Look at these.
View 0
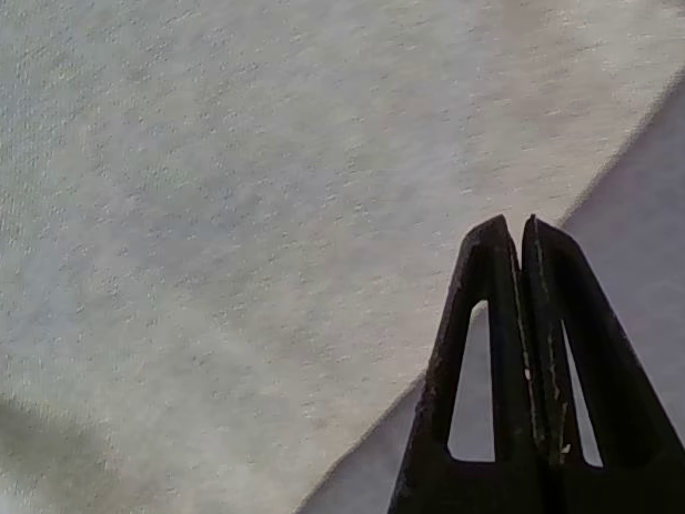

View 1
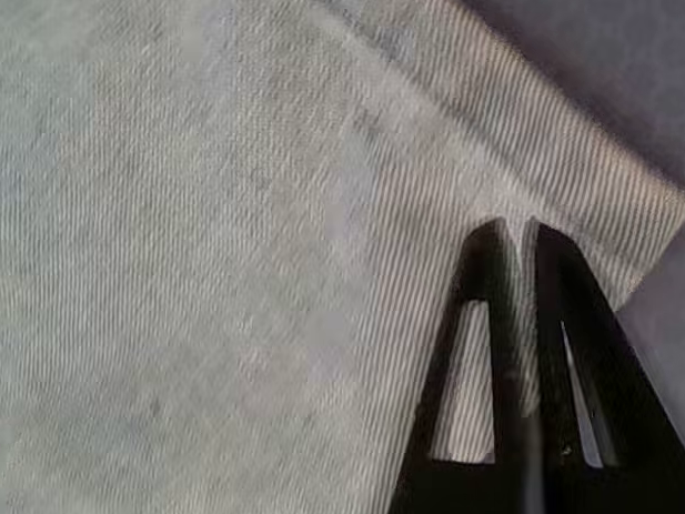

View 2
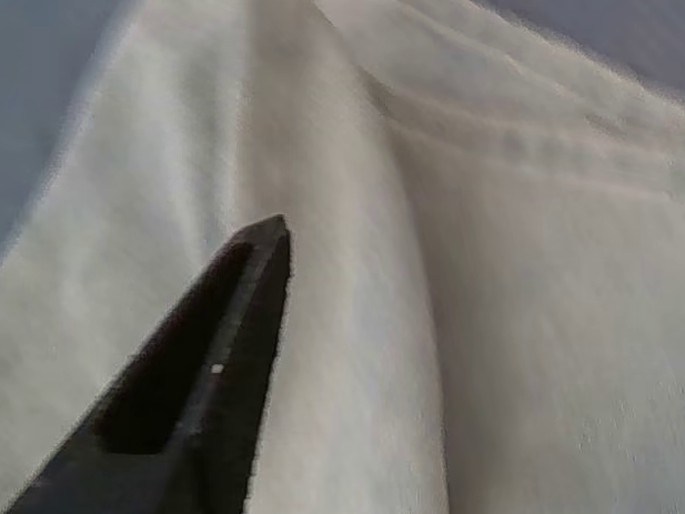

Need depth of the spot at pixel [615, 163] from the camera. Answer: 10.4 inches
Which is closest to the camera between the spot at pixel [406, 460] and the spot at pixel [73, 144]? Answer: the spot at pixel [406, 460]
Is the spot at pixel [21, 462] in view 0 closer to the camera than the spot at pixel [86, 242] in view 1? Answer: no
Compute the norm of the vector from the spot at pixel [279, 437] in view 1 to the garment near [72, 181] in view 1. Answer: 3.1 inches
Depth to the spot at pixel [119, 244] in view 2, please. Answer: 12.9 inches
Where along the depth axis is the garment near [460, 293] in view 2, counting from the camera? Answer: 10.8 inches
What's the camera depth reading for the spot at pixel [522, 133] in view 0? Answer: 7.2 inches
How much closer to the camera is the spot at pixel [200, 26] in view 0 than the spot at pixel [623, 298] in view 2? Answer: 1.9 inches
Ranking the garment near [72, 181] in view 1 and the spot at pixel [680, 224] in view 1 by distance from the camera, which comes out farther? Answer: the garment near [72, 181] in view 1
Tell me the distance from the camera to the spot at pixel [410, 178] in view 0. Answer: 7.7 inches
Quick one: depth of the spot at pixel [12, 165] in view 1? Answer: 7.3 inches
